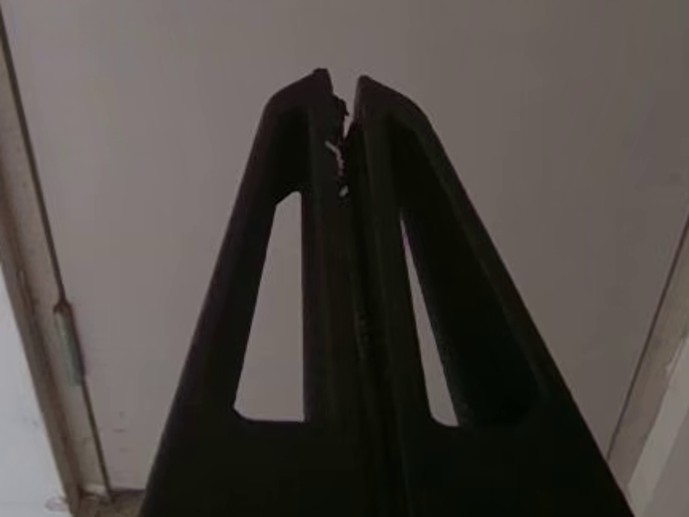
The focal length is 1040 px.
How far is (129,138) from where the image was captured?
2.376 feet

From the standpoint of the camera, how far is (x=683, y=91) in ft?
2.353

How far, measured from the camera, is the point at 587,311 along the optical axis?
0.881 metres

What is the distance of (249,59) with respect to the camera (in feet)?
2.232

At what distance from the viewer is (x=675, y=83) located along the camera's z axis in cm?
71.2

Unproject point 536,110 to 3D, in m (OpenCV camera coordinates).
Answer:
(0.132, -0.104, 0.723)

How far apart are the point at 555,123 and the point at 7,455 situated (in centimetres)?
58.4

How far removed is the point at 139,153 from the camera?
737mm

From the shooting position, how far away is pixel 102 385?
934mm

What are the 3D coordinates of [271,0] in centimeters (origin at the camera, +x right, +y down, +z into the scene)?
(-4.6, -16.6, 64.7)

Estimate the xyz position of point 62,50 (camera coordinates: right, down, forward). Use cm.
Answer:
(-18.8, -14.0, 66.6)

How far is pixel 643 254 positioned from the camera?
832mm

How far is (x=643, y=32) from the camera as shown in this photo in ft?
2.232
